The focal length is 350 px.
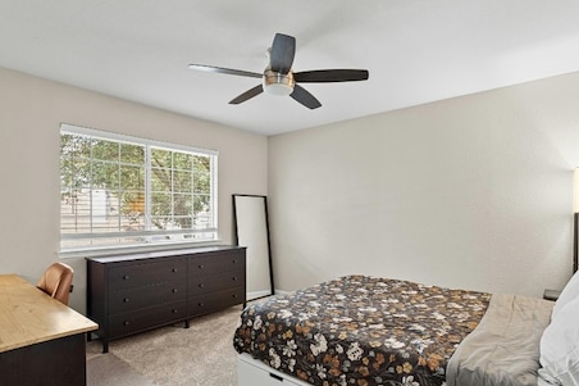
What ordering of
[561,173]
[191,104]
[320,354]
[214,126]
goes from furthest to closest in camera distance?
[214,126], [191,104], [561,173], [320,354]

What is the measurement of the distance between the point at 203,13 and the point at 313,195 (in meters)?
3.19

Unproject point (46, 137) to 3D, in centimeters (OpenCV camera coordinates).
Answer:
(-233, -52, 332)

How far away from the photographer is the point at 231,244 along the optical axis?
5073 mm

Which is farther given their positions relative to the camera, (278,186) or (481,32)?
(278,186)

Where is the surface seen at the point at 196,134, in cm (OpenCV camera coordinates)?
(-125, -77, 469)

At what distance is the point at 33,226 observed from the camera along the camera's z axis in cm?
318

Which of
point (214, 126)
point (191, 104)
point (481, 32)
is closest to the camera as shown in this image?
point (481, 32)

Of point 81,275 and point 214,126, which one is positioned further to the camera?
point 214,126

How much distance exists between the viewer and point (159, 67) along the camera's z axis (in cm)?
307

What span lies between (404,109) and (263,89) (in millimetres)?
2286

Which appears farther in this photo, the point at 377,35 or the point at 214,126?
the point at 214,126

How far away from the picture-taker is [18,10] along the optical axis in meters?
2.23

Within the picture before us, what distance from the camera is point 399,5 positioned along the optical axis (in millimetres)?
2237

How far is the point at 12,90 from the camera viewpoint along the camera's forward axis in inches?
123

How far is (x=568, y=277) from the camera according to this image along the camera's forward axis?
3237 millimetres

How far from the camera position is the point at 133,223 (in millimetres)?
4003

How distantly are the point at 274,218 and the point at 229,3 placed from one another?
12.2ft

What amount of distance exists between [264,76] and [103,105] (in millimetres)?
2208

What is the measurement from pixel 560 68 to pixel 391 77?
1.44 m

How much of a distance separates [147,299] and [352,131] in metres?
3.25

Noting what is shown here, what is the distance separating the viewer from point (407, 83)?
11.6 ft

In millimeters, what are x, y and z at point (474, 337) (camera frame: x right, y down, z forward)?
(977, 770, 1825)
